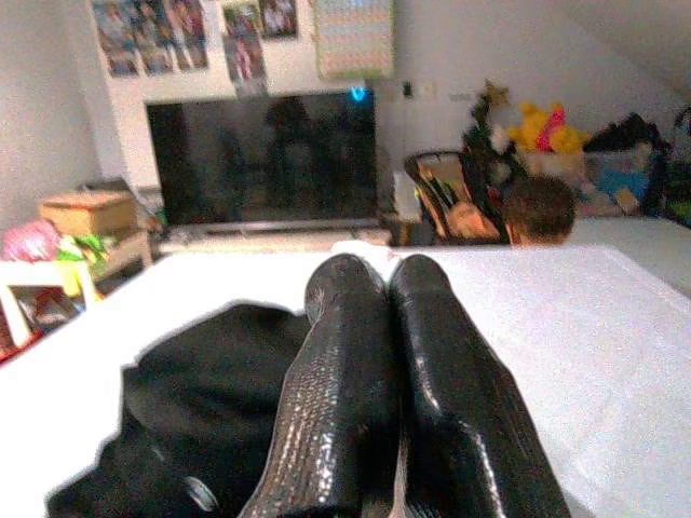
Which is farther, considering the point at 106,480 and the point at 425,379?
the point at 106,480

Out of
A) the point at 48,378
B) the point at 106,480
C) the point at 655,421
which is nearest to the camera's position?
the point at 106,480

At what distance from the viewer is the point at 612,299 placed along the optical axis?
0.535 metres

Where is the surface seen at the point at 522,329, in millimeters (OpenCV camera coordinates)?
(191, 78, 471)

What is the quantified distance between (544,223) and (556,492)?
96.6cm

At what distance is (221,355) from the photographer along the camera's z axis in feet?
0.845

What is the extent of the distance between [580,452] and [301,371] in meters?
0.315

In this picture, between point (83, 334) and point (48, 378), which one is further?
point (83, 334)

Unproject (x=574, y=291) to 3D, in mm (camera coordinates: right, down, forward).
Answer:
(295, 44, 559)

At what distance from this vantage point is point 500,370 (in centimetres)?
6.4

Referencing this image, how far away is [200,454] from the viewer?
20.3 cm

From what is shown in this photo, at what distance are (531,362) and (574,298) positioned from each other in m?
0.176

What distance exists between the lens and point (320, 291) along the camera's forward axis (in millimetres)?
87

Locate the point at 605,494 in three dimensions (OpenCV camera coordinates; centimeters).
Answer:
(15.9, 14.4, 26.8)

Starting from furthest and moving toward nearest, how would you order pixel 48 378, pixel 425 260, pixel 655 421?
pixel 48 378 → pixel 655 421 → pixel 425 260

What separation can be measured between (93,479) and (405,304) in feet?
0.851

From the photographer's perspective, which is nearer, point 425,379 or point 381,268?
point 425,379

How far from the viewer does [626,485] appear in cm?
27.5

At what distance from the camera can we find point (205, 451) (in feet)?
0.670

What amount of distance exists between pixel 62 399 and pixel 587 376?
46.0 cm

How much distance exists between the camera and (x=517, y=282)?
1.954 ft

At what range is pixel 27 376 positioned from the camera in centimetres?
42.8

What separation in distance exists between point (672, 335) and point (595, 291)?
0.113m
